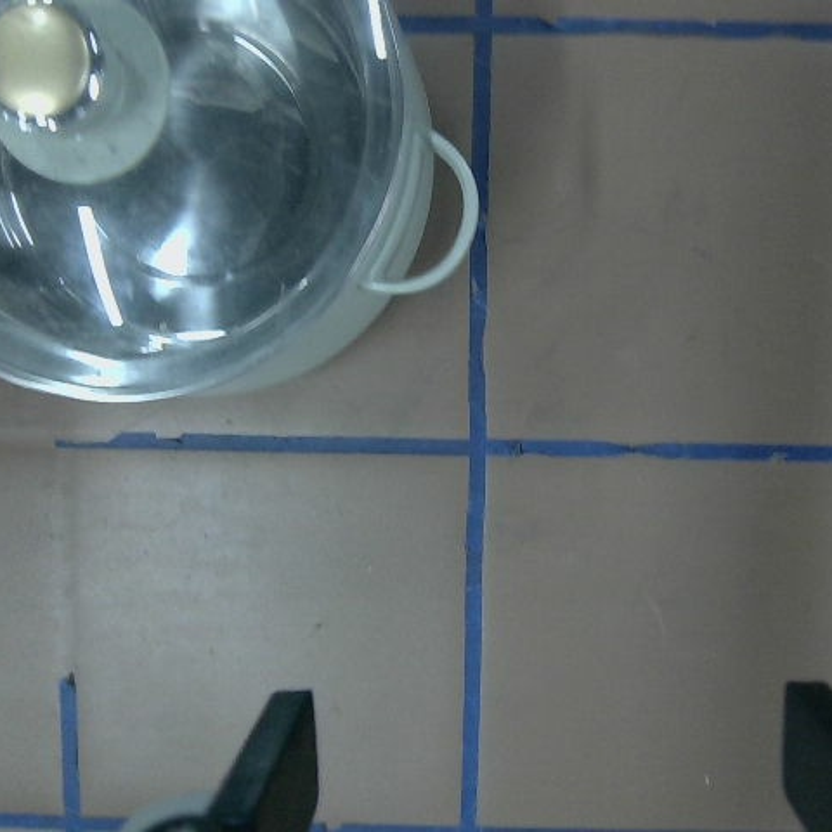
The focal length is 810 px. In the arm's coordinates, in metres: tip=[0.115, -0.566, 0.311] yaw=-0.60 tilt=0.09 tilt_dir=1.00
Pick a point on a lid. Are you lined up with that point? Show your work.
Lid: pixel (75, 111)
Going straight down, the gripper lands at: (509, 500)
Error right in the picture ≈ -0.149 m
Error up in the picture ≈ 0.161 m
Picture right, in the arm's axes = (cos(yaw), sin(yaw)) = (cos(-0.60), sin(-0.60)) = (0.825, -0.565)
Picture up, in the arm's axes = (-sin(yaw), cos(yaw)) = (0.565, 0.825)
Move = error right × picture right + error up × picture up = -0.149 × (0.825, -0.565) + 0.161 × (0.565, 0.825) = (-0.032, 0.217) m
Target = tip + move = (0.115, -0.566) + (-0.032, 0.217) = (0.083, -0.349) m
Length of the move = √((-0.032)² + 0.217²) = 0.219 m
Lined up (within 0.02 m)? 0.219 ≥ 0.02, so no
